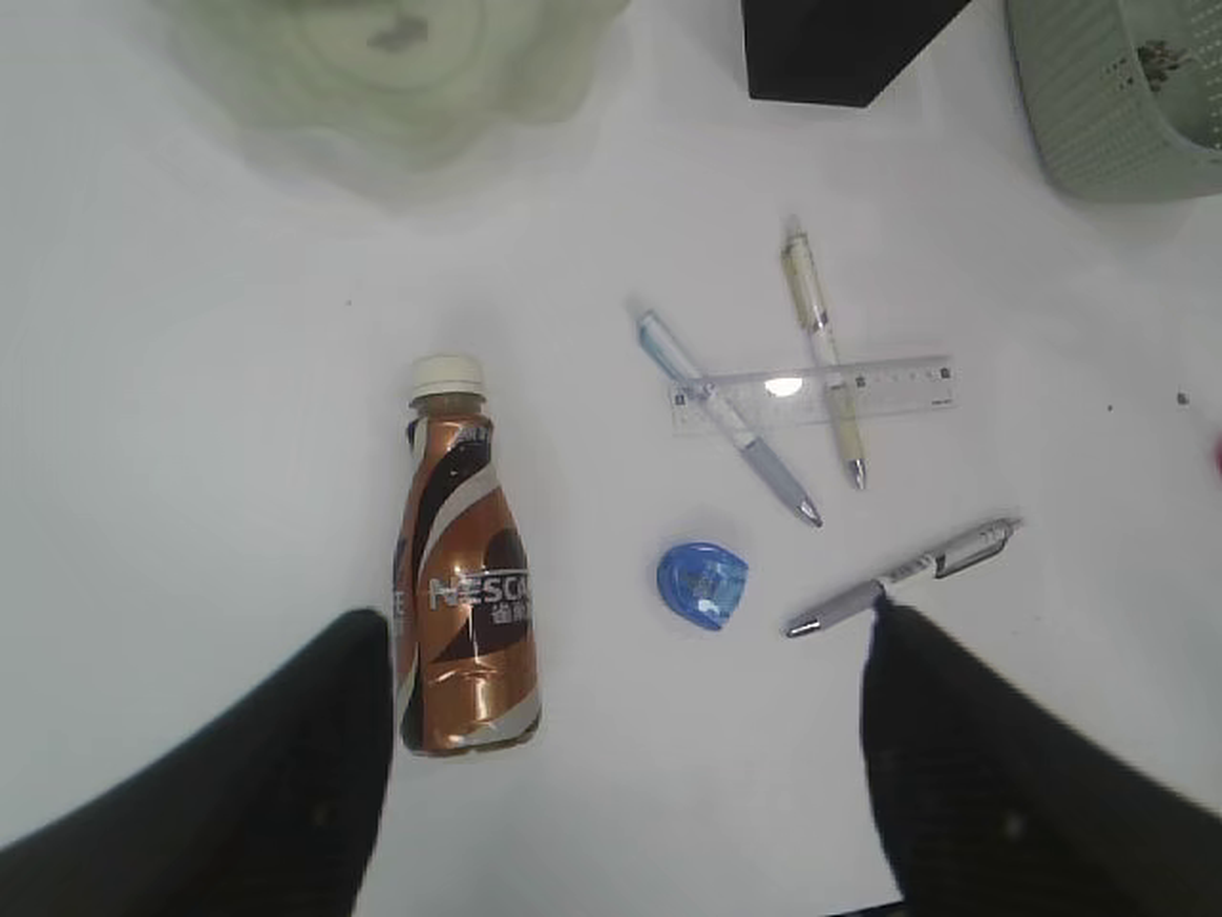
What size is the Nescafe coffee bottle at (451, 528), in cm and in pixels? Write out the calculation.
Real span ≈ 16.2 cm
Edge pixels: (435, 356), (472, 751)
Span in the image = √((472 − 435)² + (751 − 356)²) = 397 px
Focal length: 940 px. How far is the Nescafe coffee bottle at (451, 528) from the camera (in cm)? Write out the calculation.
Depth = focal length × real span / span in the image = 940 × 16.2 / 397 = 38.4 cm
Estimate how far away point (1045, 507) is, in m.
0.512
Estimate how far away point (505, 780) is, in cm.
42.0
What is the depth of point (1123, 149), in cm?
49.1
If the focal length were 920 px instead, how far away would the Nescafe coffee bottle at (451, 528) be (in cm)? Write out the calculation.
Depth = focal length × real span / span in the image = 920 × 16.2 / 397 = 37.5 cm
